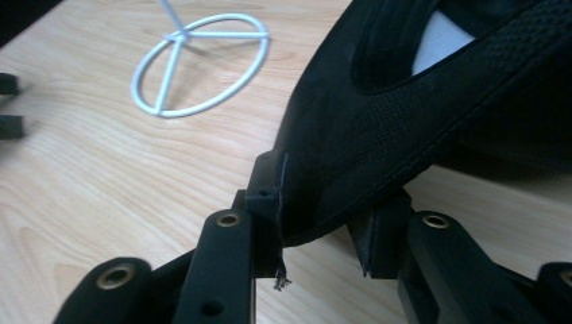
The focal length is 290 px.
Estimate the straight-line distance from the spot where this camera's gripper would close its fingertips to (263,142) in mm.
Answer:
98

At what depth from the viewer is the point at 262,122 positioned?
21.5 cm

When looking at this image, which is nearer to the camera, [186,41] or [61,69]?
[186,41]

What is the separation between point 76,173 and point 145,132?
65mm

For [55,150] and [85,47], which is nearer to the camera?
[55,150]

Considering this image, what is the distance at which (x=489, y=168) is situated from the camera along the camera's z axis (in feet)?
0.51

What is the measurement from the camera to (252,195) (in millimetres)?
77

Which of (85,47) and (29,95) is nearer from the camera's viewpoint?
(29,95)

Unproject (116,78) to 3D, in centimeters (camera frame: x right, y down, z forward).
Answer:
(-17.8, -8.7, 30.7)

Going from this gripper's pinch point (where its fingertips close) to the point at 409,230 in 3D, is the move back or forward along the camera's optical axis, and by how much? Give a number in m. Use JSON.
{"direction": "back", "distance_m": 0.040}

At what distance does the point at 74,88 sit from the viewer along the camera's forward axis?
1.049 feet

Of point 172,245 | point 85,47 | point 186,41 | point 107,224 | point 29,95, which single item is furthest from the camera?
point 85,47

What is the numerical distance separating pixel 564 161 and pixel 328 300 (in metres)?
0.12

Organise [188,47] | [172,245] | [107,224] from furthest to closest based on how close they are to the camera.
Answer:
[188,47]
[107,224]
[172,245]

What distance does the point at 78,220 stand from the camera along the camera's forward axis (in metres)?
0.21

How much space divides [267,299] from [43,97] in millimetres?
348

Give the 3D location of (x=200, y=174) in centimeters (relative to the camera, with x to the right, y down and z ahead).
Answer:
(-5.9, 0.9, 20.5)

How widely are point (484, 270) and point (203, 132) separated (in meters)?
0.20

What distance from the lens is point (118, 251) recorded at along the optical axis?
0.19 m

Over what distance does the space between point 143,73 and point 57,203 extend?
144mm

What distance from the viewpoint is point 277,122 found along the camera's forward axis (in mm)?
211

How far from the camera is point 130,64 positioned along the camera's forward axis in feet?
1.03

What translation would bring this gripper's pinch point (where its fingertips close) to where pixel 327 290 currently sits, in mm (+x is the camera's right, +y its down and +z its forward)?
(12, 57, 32)

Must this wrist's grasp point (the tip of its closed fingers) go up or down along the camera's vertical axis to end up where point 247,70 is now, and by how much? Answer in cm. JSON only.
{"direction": "up", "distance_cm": 8.4}

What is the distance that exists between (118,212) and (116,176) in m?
0.03

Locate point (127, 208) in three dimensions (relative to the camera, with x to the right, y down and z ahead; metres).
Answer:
(-0.112, 0.033, 0.206)

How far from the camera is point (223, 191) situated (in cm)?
19.2
